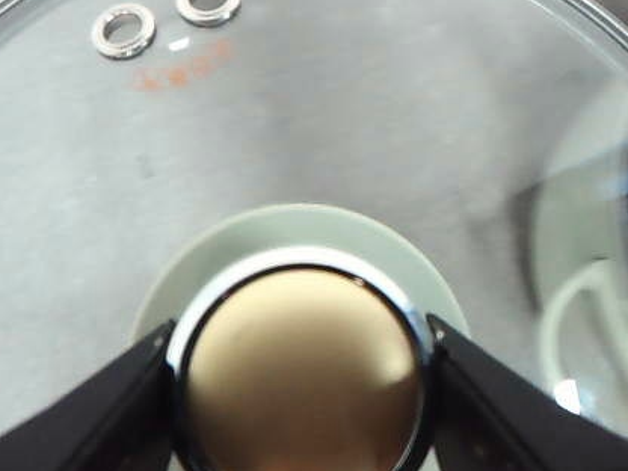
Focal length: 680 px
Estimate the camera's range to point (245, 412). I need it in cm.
In this image, the depth of point (245, 412) is roughly 9.8 centimetres.
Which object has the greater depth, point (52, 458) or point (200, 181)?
Between point (52, 458) and point (200, 181), the object deeper in the scene is point (200, 181).
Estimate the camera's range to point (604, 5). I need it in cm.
Measured from the camera, point (604, 5) is 42.6 centimetres away.
